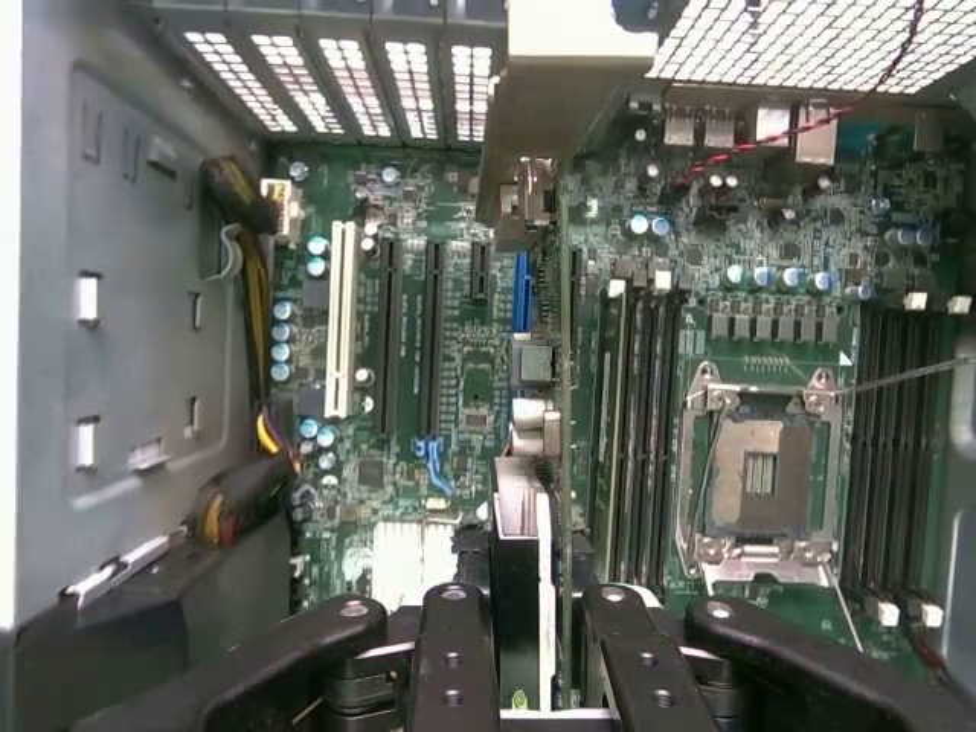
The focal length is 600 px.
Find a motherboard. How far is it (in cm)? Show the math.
Position in the image: (754, 288)
Endpoints: (273, 336), (944, 404)
Size in pixels = √((944 - 273)² + (404 - 336)²) = 674 px
Actual size ≈ 31.4 cm
Distance from the camera = focal length × actual size / size in pixels = 600 × 31.4 / 674 = 28.0 cm
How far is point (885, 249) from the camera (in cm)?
28.0
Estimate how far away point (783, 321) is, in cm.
27.3
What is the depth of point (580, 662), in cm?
10.8
